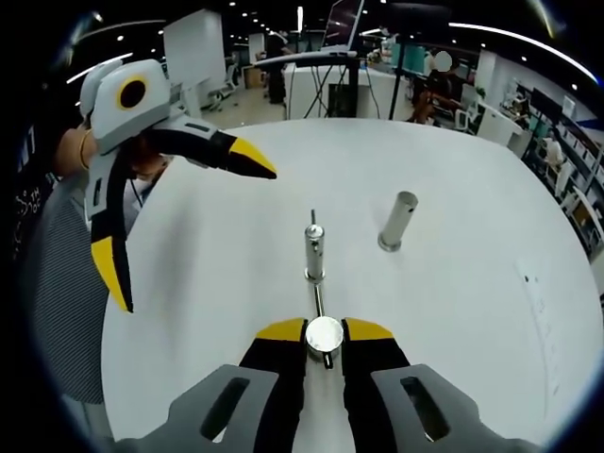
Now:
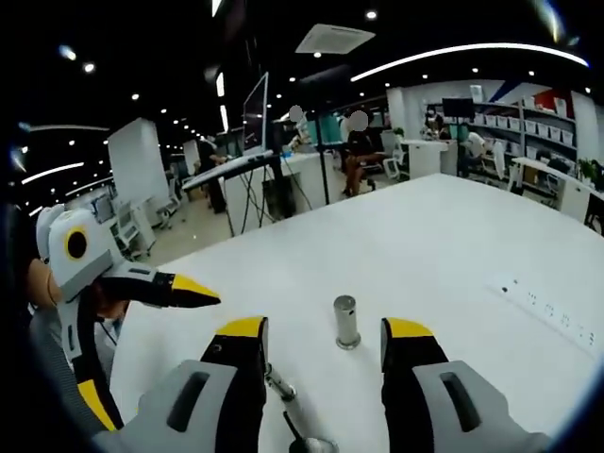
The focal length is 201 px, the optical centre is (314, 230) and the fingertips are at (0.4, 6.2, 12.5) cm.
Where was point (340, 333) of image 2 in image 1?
[385, 231]
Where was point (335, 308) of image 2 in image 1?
[398, 200]
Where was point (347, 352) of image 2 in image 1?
[386, 253]
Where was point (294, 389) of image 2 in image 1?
[324, 272]
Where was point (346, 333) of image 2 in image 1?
[392, 233]
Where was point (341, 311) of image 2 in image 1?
[402, 205]
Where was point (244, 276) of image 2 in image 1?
[303, 157]
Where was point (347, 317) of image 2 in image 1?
[403, 214]
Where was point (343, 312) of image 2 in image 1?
[403, 207]
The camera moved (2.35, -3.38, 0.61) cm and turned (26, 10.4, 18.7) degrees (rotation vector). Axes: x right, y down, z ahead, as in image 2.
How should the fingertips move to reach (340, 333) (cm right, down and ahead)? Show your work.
In image 1: (385, 231)
Lens distortion: too large to triangulate
Depth by eye ≈ 17.4 cm
Right of the camera ≈ 2.5 cm
Down from the camera ≈ 10.0 cm
Offset = (right, down, depth) − fingertips = (2.5, 10.0, 17.4) − (0.4, 6.2, 12.5) = (2.1, 3.8, 4.9) cm
Would the fingertips close on that exact spot? no
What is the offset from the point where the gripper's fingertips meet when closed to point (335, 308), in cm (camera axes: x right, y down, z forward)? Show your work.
In image 1: (398, 200)
Lens distortion: too large to triangulate
Depth by eye ≈ 16.1 cm
Right of the camera ≈ 1.8 cm
Down from the camera ≈ 6.7 cm
Offset = (right, down, depth) − fingertips = (1.8, 6.7, 16.1) − (0.4, 6.2, 12.5) = (1.4, 0.5, 3.6) cm
Would the fingertips close on that exact spot? no
